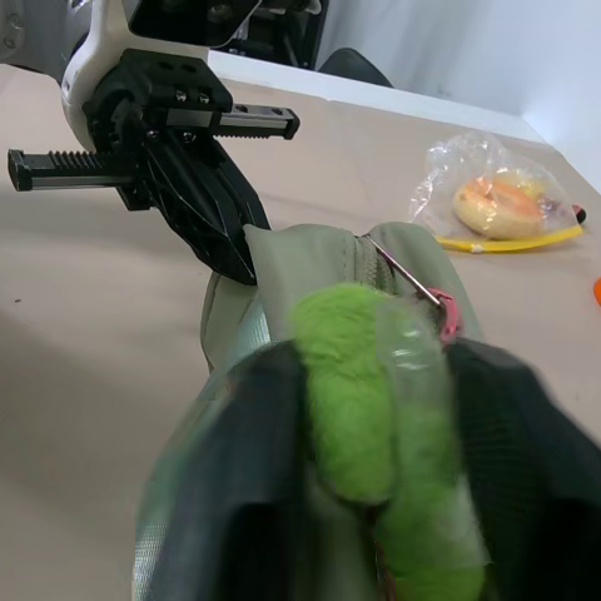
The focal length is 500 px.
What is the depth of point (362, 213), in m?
0.479
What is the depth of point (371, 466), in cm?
7.9
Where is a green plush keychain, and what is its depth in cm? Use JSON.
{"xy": [378, 376], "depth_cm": 8.5}
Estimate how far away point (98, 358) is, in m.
0.280
